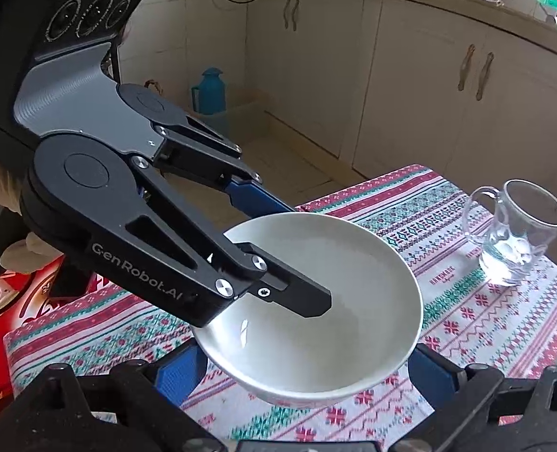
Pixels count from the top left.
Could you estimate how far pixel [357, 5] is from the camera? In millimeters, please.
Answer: around 1023 millimeters
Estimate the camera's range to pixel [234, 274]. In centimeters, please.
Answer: around 12.8 centimeters
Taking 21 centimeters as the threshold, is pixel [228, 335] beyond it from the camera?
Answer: nope
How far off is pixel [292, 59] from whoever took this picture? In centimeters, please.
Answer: around 141.8 centimeters
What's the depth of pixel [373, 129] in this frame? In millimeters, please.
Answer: around 1193 millimeters
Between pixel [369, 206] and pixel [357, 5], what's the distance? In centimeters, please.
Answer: around 94.4 centimeters
